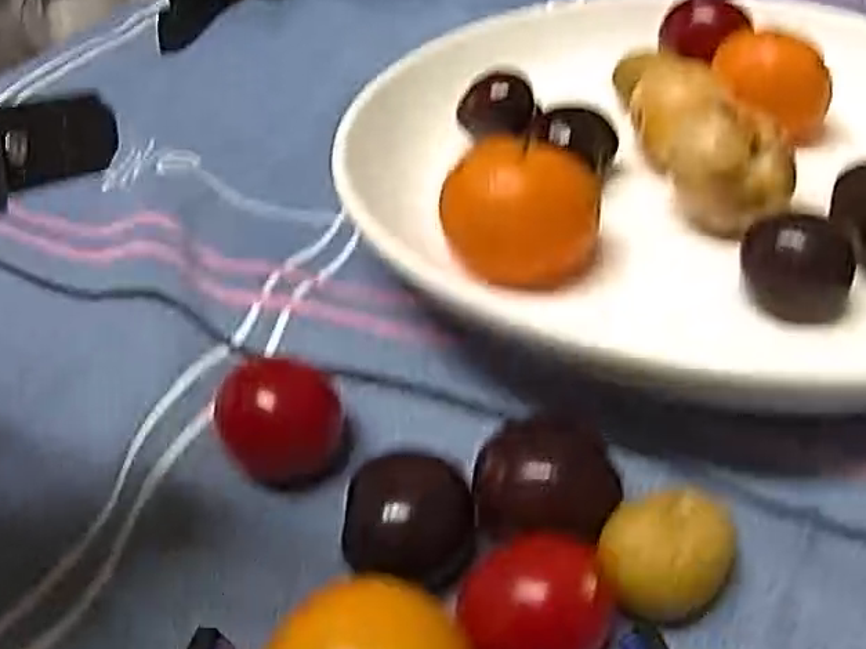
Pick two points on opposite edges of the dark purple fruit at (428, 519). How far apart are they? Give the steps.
Real span ≈ 2.7 cm
Endpoints: (346, 503), (476, 529)
Apparent span = √((476 − 346)² + (529 − 503)²) = 133 px
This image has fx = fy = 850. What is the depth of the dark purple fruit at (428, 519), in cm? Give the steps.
Depth = focal length × real span / apparent span = 850 × 2.7 / 133 = 17.3 cm
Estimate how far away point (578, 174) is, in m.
0.221
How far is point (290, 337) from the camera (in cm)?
24.7
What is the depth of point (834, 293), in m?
0.200
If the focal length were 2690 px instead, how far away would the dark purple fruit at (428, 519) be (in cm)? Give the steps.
Depth = focal length × real span / apparent span = 2690 × 2.7 / 133 = 54.6 cm
